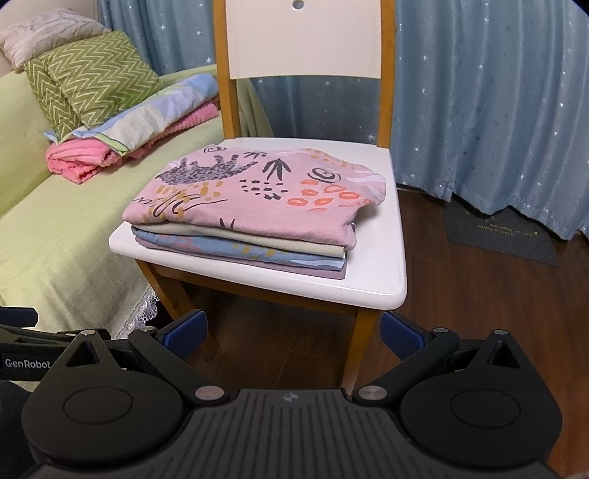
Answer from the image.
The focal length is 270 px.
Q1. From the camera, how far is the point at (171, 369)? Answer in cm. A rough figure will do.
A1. 6 cm

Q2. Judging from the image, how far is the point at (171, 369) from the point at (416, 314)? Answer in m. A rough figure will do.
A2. 0.75 m

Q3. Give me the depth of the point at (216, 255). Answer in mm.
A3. 287 mm

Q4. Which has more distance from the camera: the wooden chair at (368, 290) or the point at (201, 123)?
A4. the point at (201, 123)

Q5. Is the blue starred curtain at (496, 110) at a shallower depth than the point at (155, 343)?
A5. no

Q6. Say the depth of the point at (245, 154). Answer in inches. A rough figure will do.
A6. 13 in

